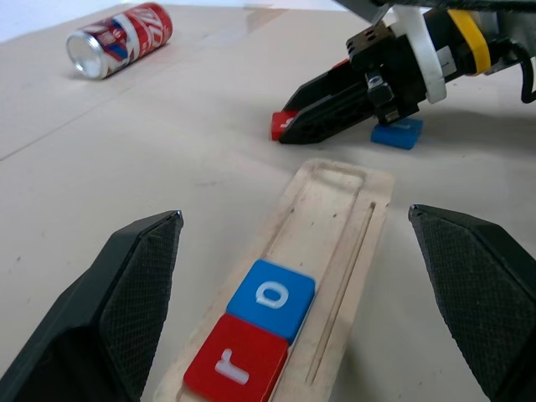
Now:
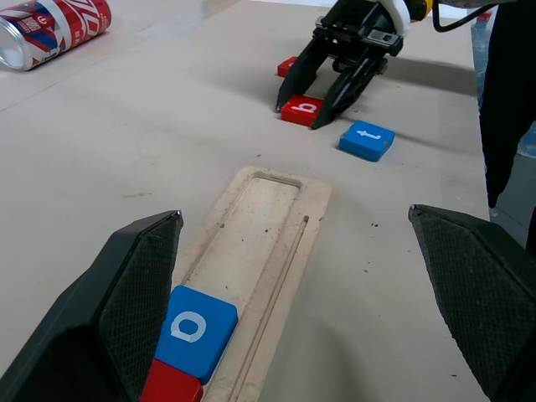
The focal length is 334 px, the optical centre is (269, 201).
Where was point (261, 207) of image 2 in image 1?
[328, 194]
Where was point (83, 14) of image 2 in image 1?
[149, 27]
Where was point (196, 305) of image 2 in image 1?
[276, 277]
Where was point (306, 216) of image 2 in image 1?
[373, 202]
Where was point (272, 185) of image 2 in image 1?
[336, 175]
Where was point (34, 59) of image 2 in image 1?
[109, 69]
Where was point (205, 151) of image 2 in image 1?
[269, 145]
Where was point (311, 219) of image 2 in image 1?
[378, 205]
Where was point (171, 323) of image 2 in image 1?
[255, 291]
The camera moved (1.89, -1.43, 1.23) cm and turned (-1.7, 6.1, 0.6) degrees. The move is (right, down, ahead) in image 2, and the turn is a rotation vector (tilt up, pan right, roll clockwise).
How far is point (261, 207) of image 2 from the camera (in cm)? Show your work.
In image 1: (328, 194)
Lens distortion: small
With the camera's turn undone = (328, 194) rotated by (1.7, -6.1, -0.6) degrees = (292, 184)
Shift in x = 292 - 261 = 31 px
Pixels from centre = 292 - 269 = 23 px
Depth = (focal length × move right - pixels from centre × move ahead) / shift = (334 × 1.89 - 23 × 1.23) / 31 = (631.26 - 28.29) / 31 = 602.97 / 31 = 19.5 cm
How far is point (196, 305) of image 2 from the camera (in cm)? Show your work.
In image 1: (276, 277)
Lens distortion: small
With the camera's turn undone = (276, 277) rotated by (1.7, -6.1, -0.6) degrees = (241, 267)
Shift in x = 241 - 196 = 45 px
Pixels from centre = 241 - 269 = -28 px
Depth = (focal length × move right - pixels from centre × move ahead) / shift = (334 × 1.89 - (-28) × 1.23) / 45 = (631.26 - (-34.44)) / 45 = 665.7 / 45 = 14.8 cm
